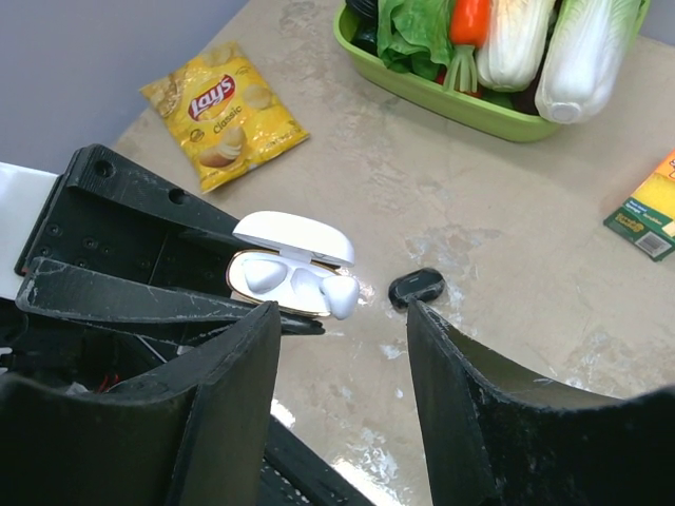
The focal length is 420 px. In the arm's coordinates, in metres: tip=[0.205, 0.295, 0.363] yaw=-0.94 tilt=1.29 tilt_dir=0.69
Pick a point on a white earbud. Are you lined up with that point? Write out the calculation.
White earbud: pixel (264, 274)
Going straight down, the gripper lands at: (398, 395)
Offset right in the picture ≈ -0.036 m
Offset up in the picture ≈ 0.020 m
Picture right, in the arm's axes = (cos(yaw), sin(yaw)) = (cos(-0.94), sin(-0.94)) = (0.590, -0.808)
Picture up, in the arm's axes = (-sin(yaw), cos(yaw)) = (0.808, 0.590)
Move = offset right × picture right + offset up × picture up = -0.036 × (0.590, -0.808) + 0.020 × (0.808, 0.590) = (-0.005, 0.041) m
Target = tip + move = (0.205, 0.295) + (-0.005, 0.041) = (0.200, 0.336) m
Distance to move = √((-0.005)² + 0.041²) = 0.041 m
Lined up (within 0.02 m)? 0.041 ≥ 0.02, so no
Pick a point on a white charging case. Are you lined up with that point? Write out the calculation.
White charging case: pixel (296, 241)
Going straight down, the gripper lands at: (398, 395)
Offset right in the picture ≈ -0.021 m
Offset up in the picture ≈ 0.031 m
Picture right, in the arm's axes = (cos(yaw), sin(yaw)) = (cos(-0.94), sin(-0.94)) = (0.590, -0.808)
Picture up, in the arm's axes = (-sin(yaw), cos(yaw)) = (0.808, 0.590)
Move = offset right × picture right + offset up × picture up = -0.021 × (0.590, -0.808) + 0.031 × (0.808, 0.590) = (0.013, 0.035) m
Target = tip + move = (0.205, 0.295) + (0.013, 0.035) = (0.218, 0.330) m
Distance to move = √(0.013² + 0.035²) = 0.037 m
Lined up (within 0.02 m)? 0.037 ≥ 0.02, so no
